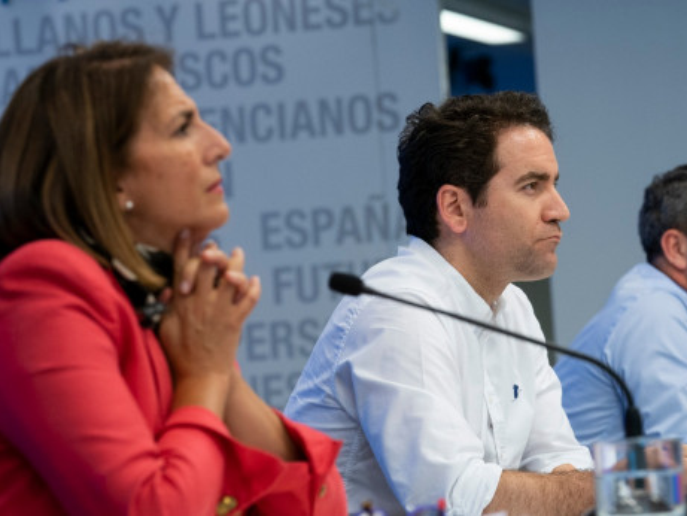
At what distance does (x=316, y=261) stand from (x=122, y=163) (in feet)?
16.9

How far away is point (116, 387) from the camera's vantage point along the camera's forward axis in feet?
8.72

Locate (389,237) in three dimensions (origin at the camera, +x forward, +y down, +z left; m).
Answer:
(8.13, -0.07, -0.15)

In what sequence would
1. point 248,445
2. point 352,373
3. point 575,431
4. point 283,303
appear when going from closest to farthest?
point 248,445
point 352,373
point 575,431
point 283,303

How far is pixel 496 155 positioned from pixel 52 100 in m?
1.93

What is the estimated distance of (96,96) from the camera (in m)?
2.98

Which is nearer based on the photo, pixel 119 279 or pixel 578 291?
pixel 119 279

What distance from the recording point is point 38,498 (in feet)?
8.90

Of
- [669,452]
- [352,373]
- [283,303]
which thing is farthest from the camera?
[283,303]

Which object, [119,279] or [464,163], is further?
[464,163]

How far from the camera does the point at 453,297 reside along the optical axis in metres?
4.57

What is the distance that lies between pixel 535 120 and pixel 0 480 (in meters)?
2.39

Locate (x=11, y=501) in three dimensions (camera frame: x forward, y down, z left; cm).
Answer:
(269, 27, 36)

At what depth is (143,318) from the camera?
2961mm

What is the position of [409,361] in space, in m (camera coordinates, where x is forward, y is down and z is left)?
(4.12, 0.17, -0.11)

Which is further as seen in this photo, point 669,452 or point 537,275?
point 537,275

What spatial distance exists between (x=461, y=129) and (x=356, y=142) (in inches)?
133

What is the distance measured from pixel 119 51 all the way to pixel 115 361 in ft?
1.88

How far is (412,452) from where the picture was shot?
13.0ft

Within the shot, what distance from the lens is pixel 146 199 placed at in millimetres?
3044

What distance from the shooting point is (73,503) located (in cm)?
262

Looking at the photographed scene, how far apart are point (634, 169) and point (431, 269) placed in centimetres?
399

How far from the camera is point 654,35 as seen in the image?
861cm
